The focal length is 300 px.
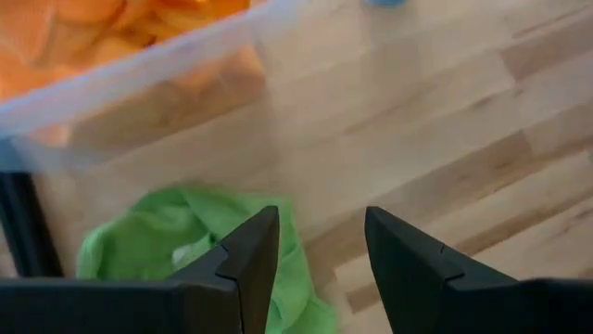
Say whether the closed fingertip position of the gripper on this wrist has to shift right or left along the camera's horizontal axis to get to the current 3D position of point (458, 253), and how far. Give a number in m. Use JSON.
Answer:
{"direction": "right", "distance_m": 0.027}

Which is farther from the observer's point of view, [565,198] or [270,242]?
[565,198]

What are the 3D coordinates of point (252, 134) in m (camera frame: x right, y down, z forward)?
(-0.044, -0.034, 0.287)

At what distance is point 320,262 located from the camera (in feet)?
0.901

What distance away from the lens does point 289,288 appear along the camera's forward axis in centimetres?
24.0

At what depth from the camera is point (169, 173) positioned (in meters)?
0.280

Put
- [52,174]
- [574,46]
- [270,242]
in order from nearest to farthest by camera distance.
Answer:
[270,242], [52,174], [574,46]

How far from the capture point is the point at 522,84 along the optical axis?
30.4cm

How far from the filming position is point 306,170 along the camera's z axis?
285 mm

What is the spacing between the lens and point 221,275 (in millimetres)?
60

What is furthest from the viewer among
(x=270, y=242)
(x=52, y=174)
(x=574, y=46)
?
(x=574, y=46)

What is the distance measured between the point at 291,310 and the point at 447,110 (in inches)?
9.33

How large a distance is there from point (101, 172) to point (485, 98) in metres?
0.381

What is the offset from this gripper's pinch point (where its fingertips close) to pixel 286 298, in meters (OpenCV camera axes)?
(-0.020, 0.082, 0.126)

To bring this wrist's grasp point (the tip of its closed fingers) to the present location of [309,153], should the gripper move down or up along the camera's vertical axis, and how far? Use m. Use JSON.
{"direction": "up", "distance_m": 0.035}

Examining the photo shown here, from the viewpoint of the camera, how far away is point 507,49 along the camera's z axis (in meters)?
0.309

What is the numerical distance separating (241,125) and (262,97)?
0.034m

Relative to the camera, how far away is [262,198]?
0.269 m

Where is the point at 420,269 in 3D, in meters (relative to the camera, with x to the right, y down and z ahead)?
(0.027, 0.022, 0.067)

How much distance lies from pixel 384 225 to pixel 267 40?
0.869 ft

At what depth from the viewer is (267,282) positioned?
0.270 feet

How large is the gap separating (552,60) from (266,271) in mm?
383

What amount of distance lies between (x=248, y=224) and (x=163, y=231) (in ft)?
0.621

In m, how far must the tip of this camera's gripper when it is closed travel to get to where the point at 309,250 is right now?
0.175

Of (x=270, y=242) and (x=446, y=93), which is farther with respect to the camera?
(x=446, y=93)

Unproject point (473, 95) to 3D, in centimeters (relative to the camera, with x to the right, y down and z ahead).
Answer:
(17.7, -7.5, 30.1)

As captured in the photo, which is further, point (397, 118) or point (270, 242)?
point (397, 118)
